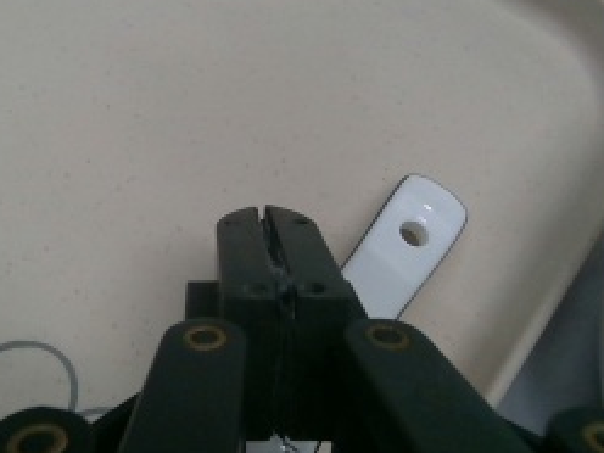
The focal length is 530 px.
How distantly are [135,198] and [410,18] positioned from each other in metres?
0.094

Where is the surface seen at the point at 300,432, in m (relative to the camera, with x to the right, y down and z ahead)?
(0.000, 0.030, 0.077)

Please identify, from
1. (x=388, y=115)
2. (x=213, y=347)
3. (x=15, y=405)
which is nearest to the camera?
(x=213, y=347)

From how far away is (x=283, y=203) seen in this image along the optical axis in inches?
5.09

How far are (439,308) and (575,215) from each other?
1.56 inches

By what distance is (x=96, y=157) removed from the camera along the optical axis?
0.414 ft

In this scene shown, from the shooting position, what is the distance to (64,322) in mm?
110

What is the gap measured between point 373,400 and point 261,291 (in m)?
0.024

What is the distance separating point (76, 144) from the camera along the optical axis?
0.127m

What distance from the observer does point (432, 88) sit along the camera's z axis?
5.84 inches

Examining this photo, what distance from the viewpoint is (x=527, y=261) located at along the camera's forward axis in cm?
13.1

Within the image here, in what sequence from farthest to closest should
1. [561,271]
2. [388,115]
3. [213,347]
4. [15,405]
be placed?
[388,115]
[561,271]
[15,405]
[213,347]

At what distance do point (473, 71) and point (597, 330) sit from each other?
0.235 ft

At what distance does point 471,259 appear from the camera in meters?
0.131

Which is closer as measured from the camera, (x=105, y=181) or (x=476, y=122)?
(x=105, y=181)

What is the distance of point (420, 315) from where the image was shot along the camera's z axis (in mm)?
124

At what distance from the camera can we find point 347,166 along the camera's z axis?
136 mm

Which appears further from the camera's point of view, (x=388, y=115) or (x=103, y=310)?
(x=388, y=115)

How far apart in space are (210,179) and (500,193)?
0.071 meters

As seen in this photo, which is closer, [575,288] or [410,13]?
[575,288]

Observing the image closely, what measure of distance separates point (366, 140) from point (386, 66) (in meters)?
0.024

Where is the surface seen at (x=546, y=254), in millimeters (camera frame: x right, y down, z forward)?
(55, 6, 130)

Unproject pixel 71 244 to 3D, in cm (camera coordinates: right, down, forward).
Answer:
(-5.4, 0.4, 11.7)
